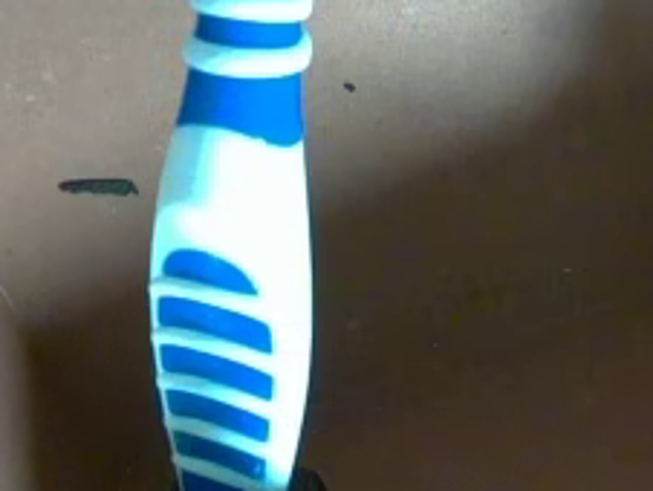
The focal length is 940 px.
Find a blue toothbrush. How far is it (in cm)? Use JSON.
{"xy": [232, 270], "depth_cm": 7.3}
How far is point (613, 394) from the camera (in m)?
0.18
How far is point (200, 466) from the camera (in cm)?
7.9
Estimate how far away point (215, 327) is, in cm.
7.5
